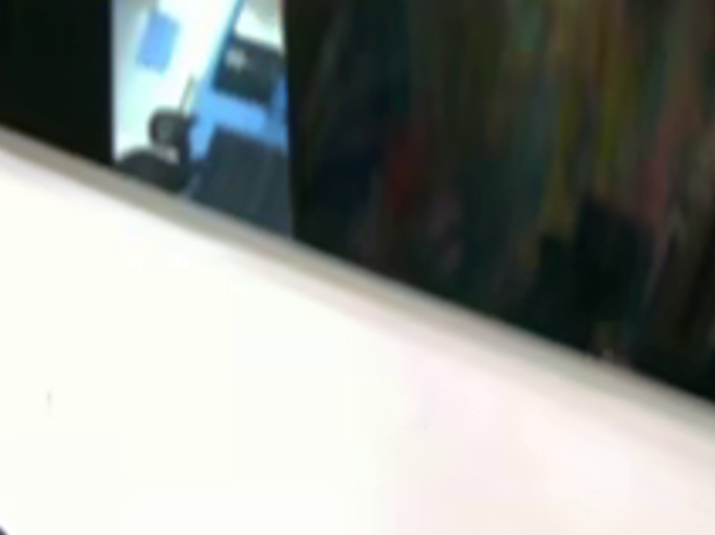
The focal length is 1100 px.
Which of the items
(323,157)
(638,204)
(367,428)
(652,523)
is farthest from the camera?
(323,157)

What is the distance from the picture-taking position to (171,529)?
1033 millimetres

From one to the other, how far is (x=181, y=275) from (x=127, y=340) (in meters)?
0.08

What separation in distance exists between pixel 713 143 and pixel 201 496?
0.54 meters

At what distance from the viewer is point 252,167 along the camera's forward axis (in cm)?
105.0

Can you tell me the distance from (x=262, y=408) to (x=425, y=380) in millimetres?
156

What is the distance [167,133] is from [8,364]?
0.27m

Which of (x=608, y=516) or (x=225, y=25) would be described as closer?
(x=608, y=516)

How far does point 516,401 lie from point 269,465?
23.5 cm

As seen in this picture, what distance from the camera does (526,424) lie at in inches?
34.65

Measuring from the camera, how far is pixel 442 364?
36.13 inches

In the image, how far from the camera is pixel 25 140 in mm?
1168

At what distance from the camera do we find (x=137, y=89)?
43.79 inches

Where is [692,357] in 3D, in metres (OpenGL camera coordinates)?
(0.270, -0.073, -0.857)

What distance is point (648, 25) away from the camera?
0.89 metres

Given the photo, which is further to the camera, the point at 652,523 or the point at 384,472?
the point at 384,472

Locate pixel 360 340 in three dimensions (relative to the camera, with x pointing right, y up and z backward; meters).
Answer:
(0.007, -0.062, -0.953)

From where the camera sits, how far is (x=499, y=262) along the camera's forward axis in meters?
0.94

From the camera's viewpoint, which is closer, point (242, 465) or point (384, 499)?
point (384, 499)

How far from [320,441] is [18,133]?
467 mm

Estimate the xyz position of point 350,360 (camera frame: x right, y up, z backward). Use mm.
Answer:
(-2, -79, -956)

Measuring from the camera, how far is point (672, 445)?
32.47 inches

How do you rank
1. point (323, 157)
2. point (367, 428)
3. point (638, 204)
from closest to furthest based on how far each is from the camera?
point (638, 204) → point (367, 428) → point (323, 157)
